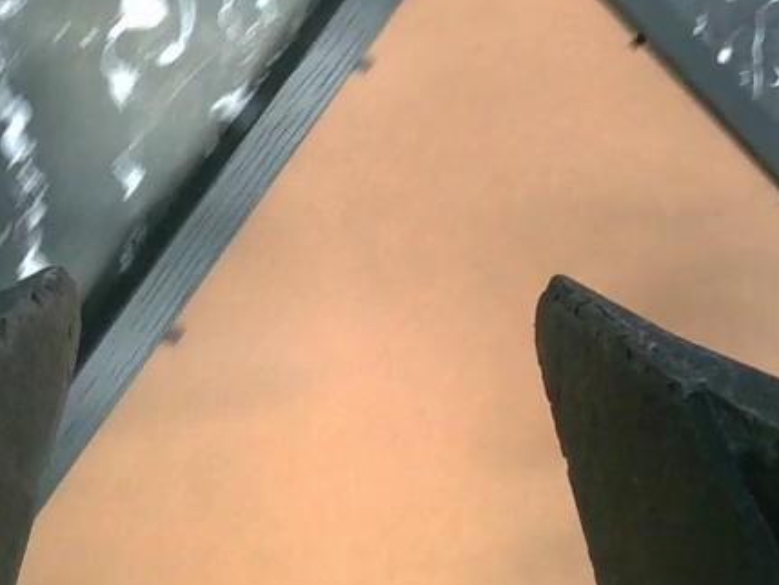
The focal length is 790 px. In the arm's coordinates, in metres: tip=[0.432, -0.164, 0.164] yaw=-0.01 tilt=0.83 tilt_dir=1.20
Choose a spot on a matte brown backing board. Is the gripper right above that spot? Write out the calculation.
Matte brown backing board: pixel (318, 478)
Spot straight below the gripper: (166, 200)
Gap right in the image ≈ 0.053 m
Gap up in the image ≈ -0.108 m
Image right, in the arm's axes = (cos(yaw), sin(yaw)) = (cos(-0.01), sin(-0.01)) = (1.000, -0.010)
Image up, in the arm's axes = (-sin(yaw), cos(yaw)) = (0.010, 1.000)
Move = gap right * image right + gap up * image up = 0.053 * (1.000, -0.010) + (-0.108) * (0.010, 1.000) = (0.052, -0.109) m
Goal = tip + move = (0.432, -0.164) + (0.052, -0.109) = (0.484, -0.273) m
Distance to move = sqrt(0.052^2 + (-0.109)^2) = 0.121 m
Lined up (within 0.02 m)? 0.121 >= 0.02, so no
